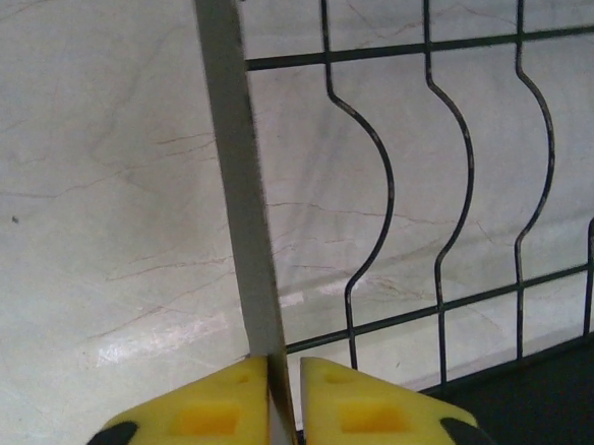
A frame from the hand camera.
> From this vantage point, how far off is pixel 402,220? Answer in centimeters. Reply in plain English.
16.2 centimetres from the camera.
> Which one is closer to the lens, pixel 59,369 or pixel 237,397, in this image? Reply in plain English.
pixel 237,397
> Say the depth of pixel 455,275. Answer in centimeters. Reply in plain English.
About 17.6 centimetres from the camera.
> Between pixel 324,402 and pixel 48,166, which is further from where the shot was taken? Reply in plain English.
That's pixel 48,166.
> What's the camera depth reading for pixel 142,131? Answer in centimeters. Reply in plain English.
I'd estimate 12.6 centimetres.
